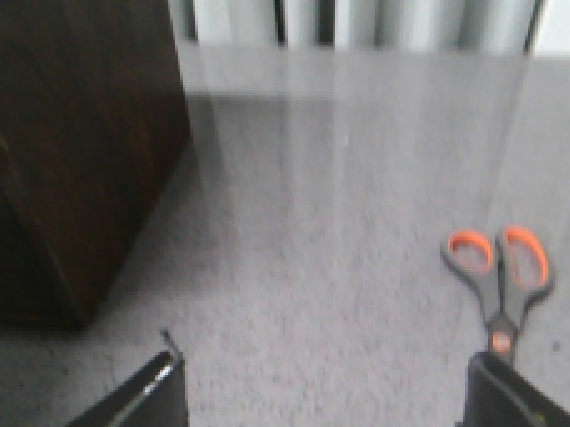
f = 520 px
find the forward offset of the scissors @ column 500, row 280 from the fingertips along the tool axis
23.8 cm
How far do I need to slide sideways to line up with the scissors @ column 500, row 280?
Right: 12.1 cm
